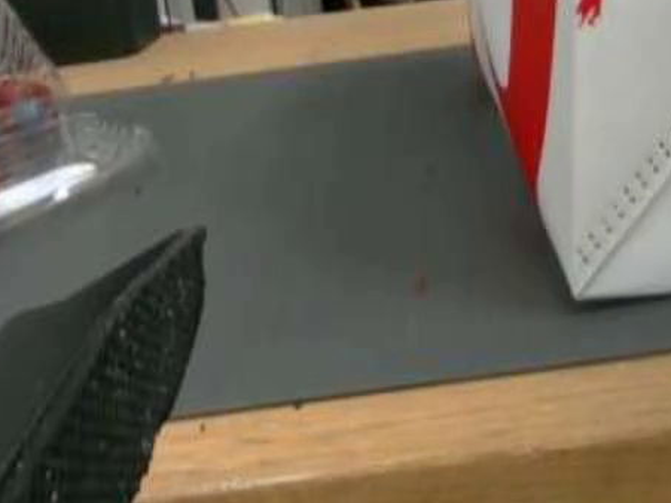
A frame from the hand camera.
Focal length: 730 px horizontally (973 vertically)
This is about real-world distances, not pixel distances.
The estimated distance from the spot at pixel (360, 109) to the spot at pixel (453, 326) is 25.6 centimetres.
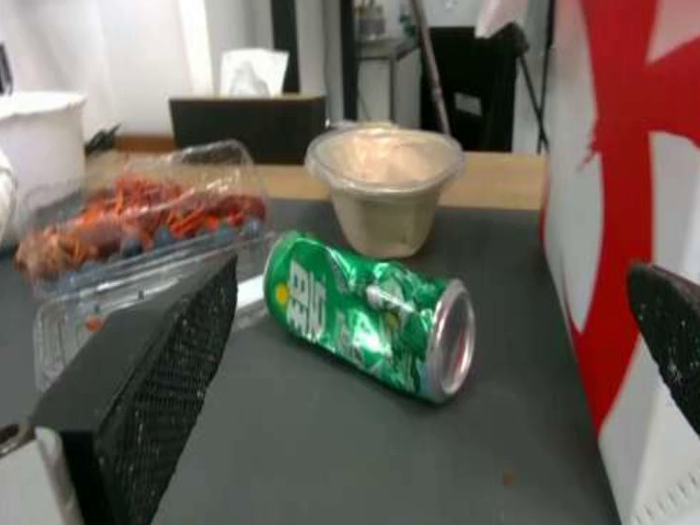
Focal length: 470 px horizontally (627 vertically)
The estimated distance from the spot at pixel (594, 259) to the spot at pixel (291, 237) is 20.8 centimetres.
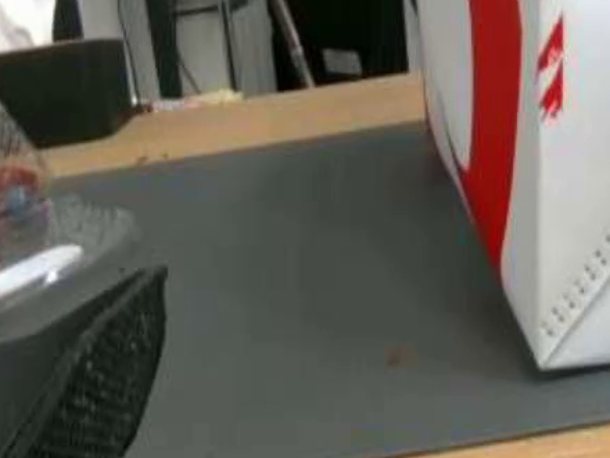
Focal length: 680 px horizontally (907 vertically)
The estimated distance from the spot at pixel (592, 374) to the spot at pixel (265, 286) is 17.9 centimetres.
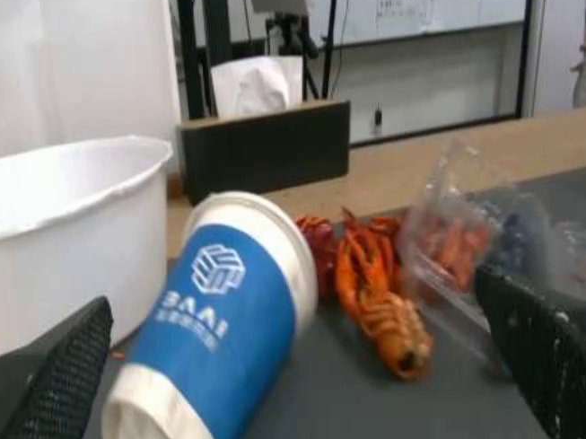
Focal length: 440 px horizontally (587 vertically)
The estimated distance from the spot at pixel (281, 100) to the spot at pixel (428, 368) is 40.8 centimetres.
